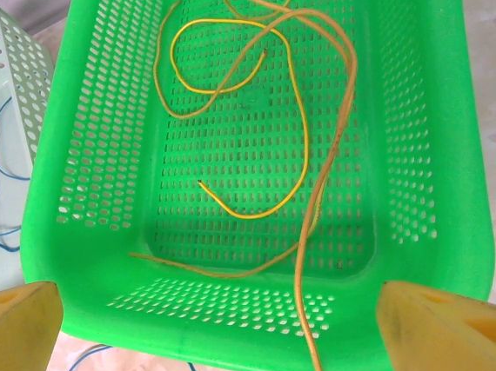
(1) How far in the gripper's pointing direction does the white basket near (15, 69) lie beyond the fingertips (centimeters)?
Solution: About 27 centimeters.
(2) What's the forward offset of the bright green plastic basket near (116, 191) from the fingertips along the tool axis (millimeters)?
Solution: About 182 millimeters.
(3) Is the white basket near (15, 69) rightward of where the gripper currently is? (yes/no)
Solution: No.
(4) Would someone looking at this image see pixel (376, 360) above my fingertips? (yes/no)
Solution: No.
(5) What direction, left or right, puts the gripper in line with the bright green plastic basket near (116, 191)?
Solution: Left.
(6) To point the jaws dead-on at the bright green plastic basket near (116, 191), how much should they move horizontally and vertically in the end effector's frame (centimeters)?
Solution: 8 centimeters left, then 7 centimeters down.
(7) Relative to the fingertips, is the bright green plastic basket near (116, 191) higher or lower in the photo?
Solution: Higher.
